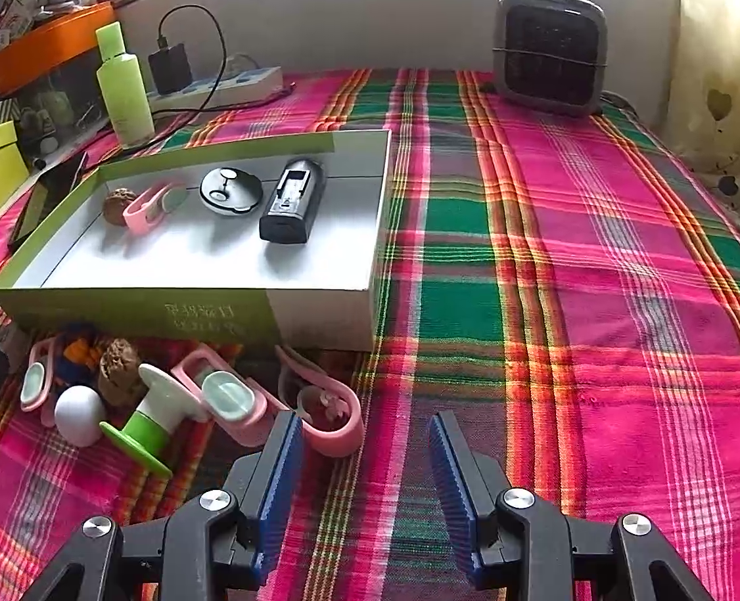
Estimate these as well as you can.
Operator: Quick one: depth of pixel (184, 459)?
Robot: 13.7 cm
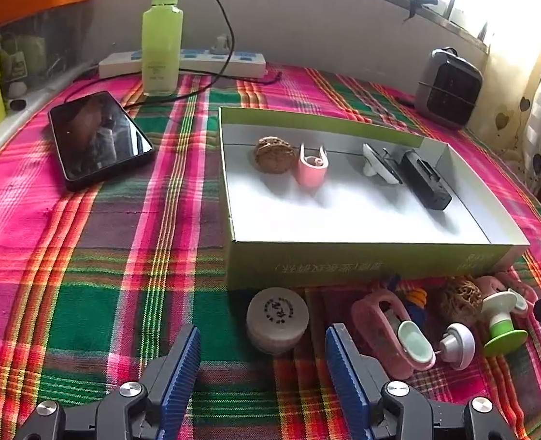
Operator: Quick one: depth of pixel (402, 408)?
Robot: 6.3 cm
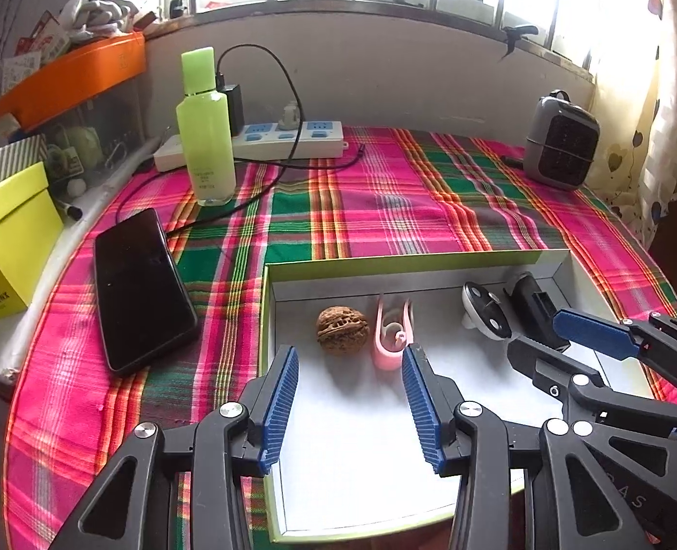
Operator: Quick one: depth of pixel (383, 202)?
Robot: 27.6 cm
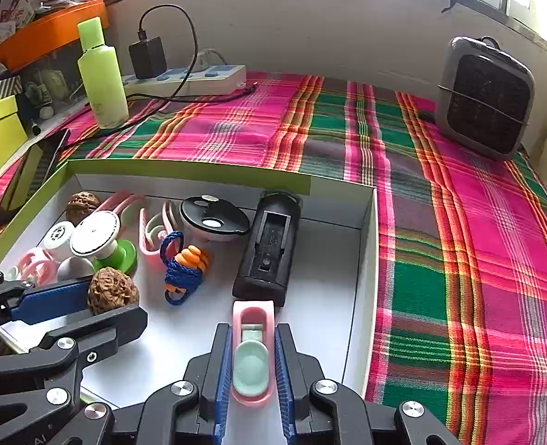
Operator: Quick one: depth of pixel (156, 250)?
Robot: 15.3 cm
